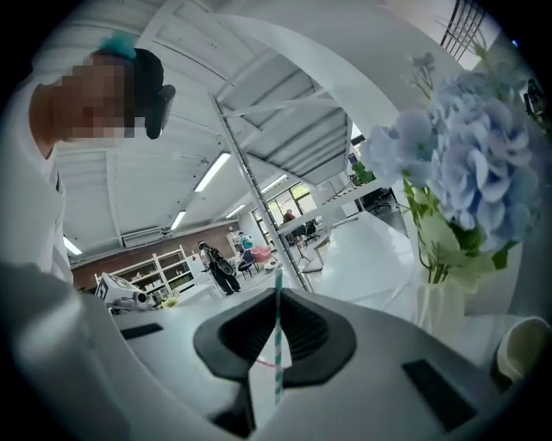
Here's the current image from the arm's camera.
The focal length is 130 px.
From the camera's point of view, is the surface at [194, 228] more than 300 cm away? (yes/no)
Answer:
yes
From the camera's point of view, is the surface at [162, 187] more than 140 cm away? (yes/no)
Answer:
yes
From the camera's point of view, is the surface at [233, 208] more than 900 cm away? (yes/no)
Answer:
no
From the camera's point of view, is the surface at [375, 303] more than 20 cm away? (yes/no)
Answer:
yes
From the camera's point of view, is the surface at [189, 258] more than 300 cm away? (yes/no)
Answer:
yes
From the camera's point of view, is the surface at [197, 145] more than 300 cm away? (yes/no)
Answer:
no
